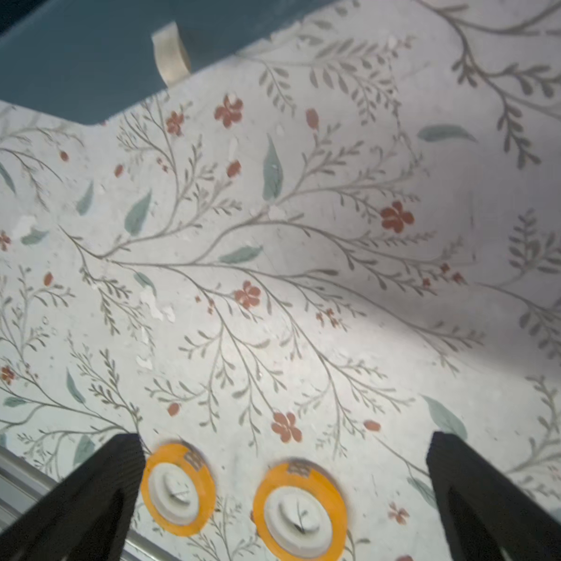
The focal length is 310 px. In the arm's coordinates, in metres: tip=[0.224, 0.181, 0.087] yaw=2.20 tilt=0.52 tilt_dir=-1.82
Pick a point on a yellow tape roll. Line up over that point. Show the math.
Yellow tape roll: at (174, 456)
Going straight down, the gripper lands at: (337, 365)
Gap right in the picture ≈ -0.104 m
Gap up in the picture ≈ -0.068 m
Picture right, in the arm's axes = (cos(yaw), sin(yaw)) = (cos(2.20), sin(2.20)) = (-0.589, 0.808)
Picture up, in the arm's axes = (-sin(yaw), cos(yaw)) = (-0.808, -0.589)
Move = gap right × picture right + gap up × picture up = -0.104 × (-0.589, 0.808) + (-0.068) × (-0.808, -0.589) = (0.116, -0.044) m
Goal = tip + move = (0.224, 0.181) + (0.116, -0.044) = (0.340, 0.137) m
Length of the move = √(0.116² + (-0.044)²) = 0.124 m
Already lined up (within 0.02 m)? 0.124 ≥ 0.02, so no
